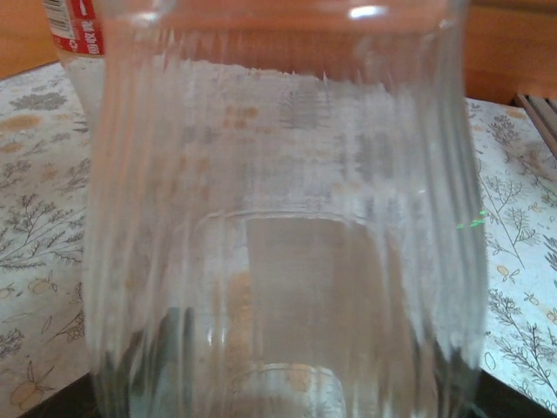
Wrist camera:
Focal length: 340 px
> Point (486, 182) — depth (inches)? Just the number.
13.5
> What is the distance between point (193, 186) and point (104, 268), measured point to point (inches)? Just the number.
3.3
> What is the depth value of point (466, 144) (inches)? Just the number.
15.9
> What's the camera's distance to point (104, 268) (inches)? Just the number.
8.7
